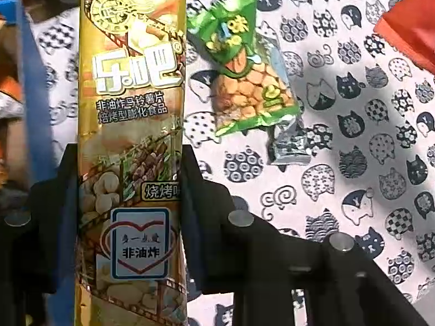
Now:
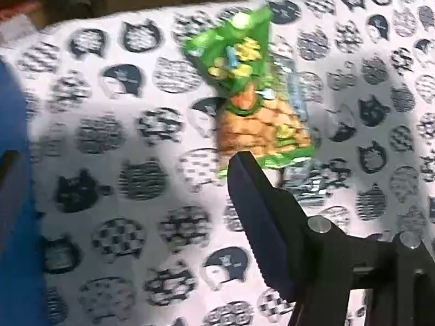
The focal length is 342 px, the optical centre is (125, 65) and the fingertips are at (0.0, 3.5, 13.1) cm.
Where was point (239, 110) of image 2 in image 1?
[233, 73]
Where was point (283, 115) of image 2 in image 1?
[270, 78]
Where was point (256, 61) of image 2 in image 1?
[246, 33]
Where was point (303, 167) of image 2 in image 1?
[291, 125]
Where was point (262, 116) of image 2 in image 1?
[253, 78]
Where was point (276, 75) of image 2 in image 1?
[262, 49]
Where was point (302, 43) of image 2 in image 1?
[284, 27]
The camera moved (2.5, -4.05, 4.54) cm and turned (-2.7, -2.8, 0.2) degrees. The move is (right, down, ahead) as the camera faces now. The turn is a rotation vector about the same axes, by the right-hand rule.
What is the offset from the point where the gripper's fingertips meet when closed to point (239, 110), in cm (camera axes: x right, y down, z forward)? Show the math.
Match in image 1: (233, 73)
Lens distortion: small
Without the rotation = (233, 73) rotated by (2.7, 2.8, -0.2) degrees = (252, 56)
Disparity in y = 56 - 110 = -54 px
Pixels from centre = 56 - 65 = -9 px
Depth = (focal length * move down - pixels from centre * move ahead) / disparity = (342 * (-4.05) - (-9) * 4.54) / (-54) = (-1385.1 - (-40.86)) / (-54) = -1344.24 / (-54) = 24.9 cm
Right of the camera: about 8.7 cm
Down from the camera: about 3.4 cm
Offset = (right, down, depth) - fingertips = (8.7, 3.4, 24.9) - (0.0, 3.5, 13.1) = (8.7, -0.1, 11.8) cm
Between the fingers? no
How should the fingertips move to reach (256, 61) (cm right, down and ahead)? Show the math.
Match in image 1: (246, 33)
Lens distortion: small
Without the rotation = (246, 33) rotated by (2.7, 2.8, -0.2) degrees = (266, 15)
Disparity in y = 15 - 61 = -46 px
Pixels from centre = 15 - 65 = -50 px
Depth = (focal length * move down - pixels from centre * move ahead) / disparity = (342 * (-4.05) - (-50) * 4.54) / (-46) = (-1385.1 - (-227)) / (-46) = -1158.1 / (-46) = 25.2 cm
Right of the camera: about 10.2 cm
Down from the camera: about -0.3 cm
Offset = (right, down, depth) - fingertips = (10.2, -0.3, 25.2) - (0.0, 3.5, 13.1) = (10.2, -3.8, 12.1) cm
Between the fingers? no
